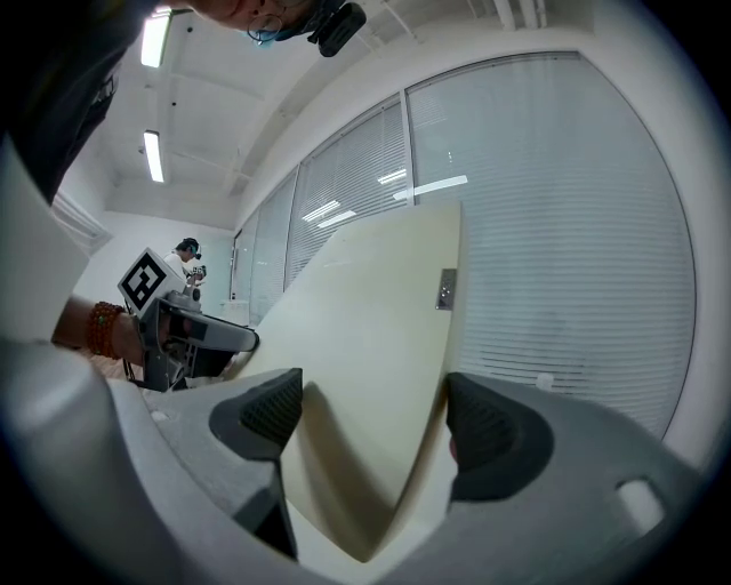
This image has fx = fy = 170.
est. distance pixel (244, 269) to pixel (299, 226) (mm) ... 1755
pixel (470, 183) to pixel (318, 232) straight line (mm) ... 908
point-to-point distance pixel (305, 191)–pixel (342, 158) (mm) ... 430
